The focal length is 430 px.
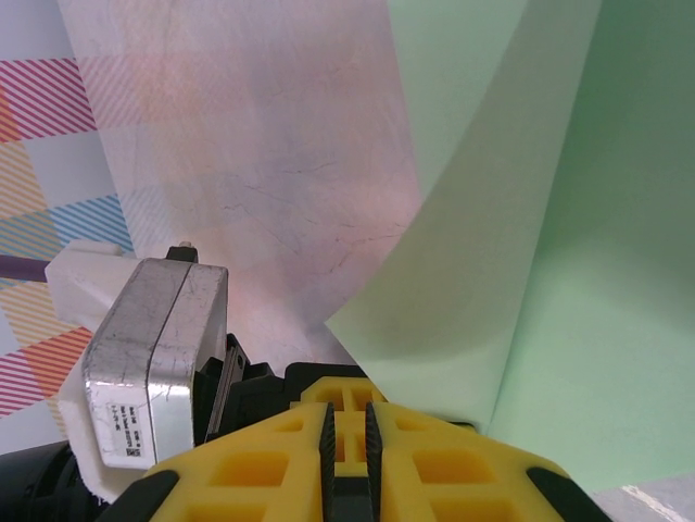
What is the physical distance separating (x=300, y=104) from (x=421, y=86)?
0.217 ft

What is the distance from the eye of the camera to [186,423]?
0.362 ft

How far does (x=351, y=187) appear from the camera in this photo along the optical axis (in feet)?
0.554

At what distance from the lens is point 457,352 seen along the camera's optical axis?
0.457 ft

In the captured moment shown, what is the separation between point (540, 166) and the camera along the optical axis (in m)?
0.107

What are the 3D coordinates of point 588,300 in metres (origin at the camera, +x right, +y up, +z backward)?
(0.063, -0.010, -0.109)

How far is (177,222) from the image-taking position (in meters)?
0.372

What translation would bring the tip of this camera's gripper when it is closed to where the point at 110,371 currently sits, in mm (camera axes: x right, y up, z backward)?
(-57, 9, -9)

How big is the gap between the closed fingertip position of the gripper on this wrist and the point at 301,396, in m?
0.063

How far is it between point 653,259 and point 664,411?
3.9 centimetres

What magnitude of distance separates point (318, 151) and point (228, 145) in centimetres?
8.7

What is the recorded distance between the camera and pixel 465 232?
0.129 m

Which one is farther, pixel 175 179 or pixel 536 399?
pixel 175 179

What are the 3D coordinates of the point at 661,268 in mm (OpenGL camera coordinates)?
(70, -1, -93)

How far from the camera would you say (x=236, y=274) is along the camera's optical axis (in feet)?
0.980

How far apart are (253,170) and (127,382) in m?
0.148

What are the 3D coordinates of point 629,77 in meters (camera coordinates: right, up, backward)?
(0.059, 0.038, -0.087)

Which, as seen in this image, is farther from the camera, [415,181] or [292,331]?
[292,331]

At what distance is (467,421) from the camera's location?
145 millimetres

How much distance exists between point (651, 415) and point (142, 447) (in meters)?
0.132

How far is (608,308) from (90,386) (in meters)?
0.128

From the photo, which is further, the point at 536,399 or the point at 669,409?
the point at 536,399

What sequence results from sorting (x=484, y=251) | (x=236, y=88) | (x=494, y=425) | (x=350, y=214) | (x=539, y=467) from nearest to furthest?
1. (x=539, y=467)
2. (x=484, y=251)
3. (x=494, y=425)
4. (x=350, y=214)
5. (x=236, y=88)

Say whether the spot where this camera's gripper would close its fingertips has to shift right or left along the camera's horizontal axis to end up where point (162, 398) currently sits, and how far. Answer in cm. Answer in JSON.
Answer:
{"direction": "left", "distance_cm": 4.6}

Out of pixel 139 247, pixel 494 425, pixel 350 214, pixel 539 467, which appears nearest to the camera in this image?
pixel 539 467

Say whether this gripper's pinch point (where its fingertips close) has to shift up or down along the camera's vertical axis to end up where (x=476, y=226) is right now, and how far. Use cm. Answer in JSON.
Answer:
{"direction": "up", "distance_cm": 4.6}

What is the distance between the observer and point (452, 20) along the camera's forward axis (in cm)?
11.2
